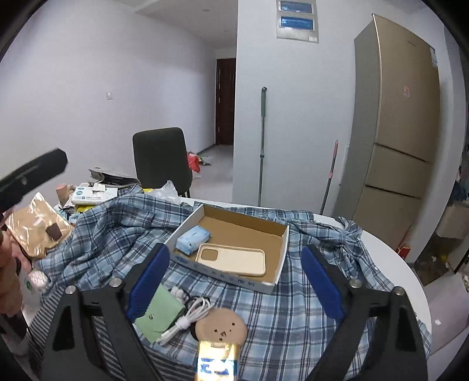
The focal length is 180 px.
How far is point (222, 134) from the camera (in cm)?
414.0
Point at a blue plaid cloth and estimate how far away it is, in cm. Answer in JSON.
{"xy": [290, 331], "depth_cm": 23.0}
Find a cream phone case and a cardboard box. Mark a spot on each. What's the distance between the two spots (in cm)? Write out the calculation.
Cream phone case: pixel (240, 261), depth ≈ 37.5 cm
Cardboard box: pixel (228, 228), depth ≈ 47.2 cm
Offset across the image ≈ 6.3 cm
Depth offset = 47.2 − 37.5 = 9.7 cm
Total distance = √(offset across the image² + depth offset²) = √(6.3² + 9.7²) = 11.6 cm
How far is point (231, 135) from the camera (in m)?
4.08
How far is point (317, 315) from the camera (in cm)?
25.1
